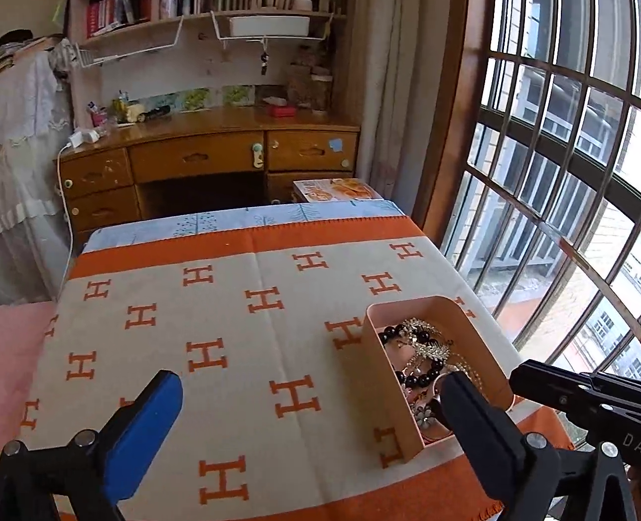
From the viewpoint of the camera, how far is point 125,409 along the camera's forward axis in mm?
74

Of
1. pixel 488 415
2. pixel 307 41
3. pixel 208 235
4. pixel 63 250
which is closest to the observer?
pixel 488 415

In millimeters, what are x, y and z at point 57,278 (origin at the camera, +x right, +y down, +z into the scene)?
(-1118, 46, 946)

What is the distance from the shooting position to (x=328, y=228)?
0.565 m

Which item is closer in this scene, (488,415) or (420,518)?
(488,415)

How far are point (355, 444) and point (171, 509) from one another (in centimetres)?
18.8

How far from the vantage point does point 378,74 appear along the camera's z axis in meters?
0.915

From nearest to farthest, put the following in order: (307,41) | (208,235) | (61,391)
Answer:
(61,391) → (208,235) → (307,41)

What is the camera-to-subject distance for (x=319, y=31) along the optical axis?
1001 millimetres

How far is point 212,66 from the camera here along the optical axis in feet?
3.963

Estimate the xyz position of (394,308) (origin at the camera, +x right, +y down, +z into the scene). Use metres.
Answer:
(0.090, 0.057, 0.361)

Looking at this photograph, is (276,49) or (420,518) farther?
(276,49)

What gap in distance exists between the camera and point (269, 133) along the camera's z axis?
993 millimetres

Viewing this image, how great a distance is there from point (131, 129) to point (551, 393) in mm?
1394

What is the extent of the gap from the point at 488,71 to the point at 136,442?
104.4 centimetres

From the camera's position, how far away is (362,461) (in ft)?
0.792

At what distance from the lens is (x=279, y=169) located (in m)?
1.077

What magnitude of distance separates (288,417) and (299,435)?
0.073 ft

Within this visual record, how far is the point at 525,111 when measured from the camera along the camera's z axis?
628 millimetres

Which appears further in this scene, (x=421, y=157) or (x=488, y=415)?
(x=421, y=157)

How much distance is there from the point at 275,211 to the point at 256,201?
64.8cm

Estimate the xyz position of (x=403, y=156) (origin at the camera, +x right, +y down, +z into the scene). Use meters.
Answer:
(0.311, -0.395, 1.079)

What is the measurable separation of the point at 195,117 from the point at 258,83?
39.2 cm
